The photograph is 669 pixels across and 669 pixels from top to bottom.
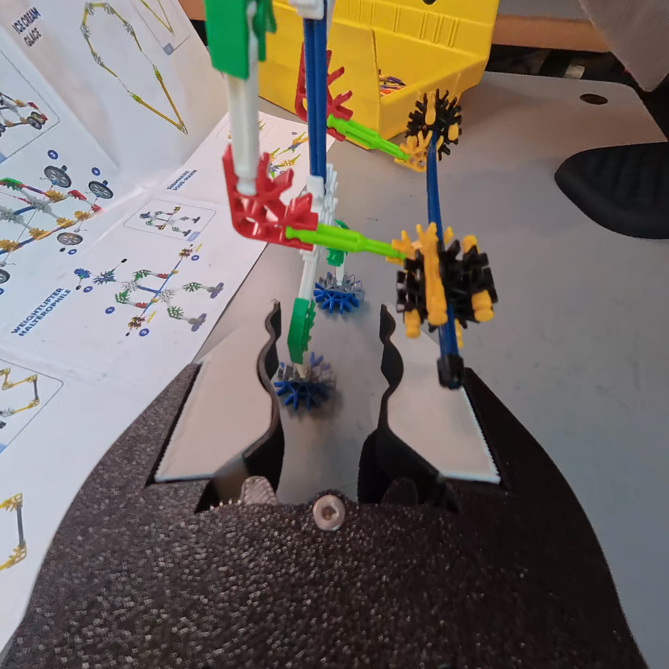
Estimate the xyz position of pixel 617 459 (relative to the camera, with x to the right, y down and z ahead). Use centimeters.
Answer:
(15.7, 6.9, 15.6)

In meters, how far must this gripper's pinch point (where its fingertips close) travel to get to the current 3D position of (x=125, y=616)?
0.129

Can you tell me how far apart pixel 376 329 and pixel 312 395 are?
0.220ft

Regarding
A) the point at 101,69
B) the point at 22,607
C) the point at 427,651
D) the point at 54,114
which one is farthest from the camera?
the point at 101,69

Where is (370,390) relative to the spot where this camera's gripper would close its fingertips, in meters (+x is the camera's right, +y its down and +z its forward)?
(0.023, 0.050, 0.025)

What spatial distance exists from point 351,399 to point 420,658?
0.453 ft

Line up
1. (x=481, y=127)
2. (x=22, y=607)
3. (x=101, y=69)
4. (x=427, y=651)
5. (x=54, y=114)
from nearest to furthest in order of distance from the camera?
(x=427, y=651), (x=22, y=607), (x=54, y=114), (x=101, y=69), (x=481, y=127)

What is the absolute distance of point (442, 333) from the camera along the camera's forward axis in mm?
74

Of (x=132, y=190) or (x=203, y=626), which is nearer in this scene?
(x=203, y=626)

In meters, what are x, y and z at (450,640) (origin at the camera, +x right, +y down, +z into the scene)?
(0.016, 0.042, 0.038)

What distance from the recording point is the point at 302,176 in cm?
30.5

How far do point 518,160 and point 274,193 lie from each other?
375 millimetres

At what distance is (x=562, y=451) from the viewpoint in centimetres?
15.8

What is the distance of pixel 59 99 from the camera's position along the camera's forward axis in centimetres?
22.8

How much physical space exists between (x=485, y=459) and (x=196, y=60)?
1.518ft

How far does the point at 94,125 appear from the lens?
252 millimetres

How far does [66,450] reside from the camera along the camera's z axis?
159mm

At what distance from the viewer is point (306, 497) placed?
147 mm

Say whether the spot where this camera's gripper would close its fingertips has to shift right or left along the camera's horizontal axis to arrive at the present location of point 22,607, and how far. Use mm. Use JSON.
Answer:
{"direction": "left", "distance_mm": 138}

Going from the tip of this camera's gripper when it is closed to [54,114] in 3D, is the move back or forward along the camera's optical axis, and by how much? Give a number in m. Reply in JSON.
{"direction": "forward", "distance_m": 0.074}

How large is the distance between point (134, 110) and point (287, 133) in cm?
16.2

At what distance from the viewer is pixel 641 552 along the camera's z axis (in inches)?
5.28

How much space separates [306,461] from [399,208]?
0.242 metres

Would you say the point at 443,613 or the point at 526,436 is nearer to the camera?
the point at 443,613

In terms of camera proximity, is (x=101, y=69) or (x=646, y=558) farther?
(x=101, y=69)

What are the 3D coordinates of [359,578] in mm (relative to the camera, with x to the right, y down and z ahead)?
(4, 38, 44)

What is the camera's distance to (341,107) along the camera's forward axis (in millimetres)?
113
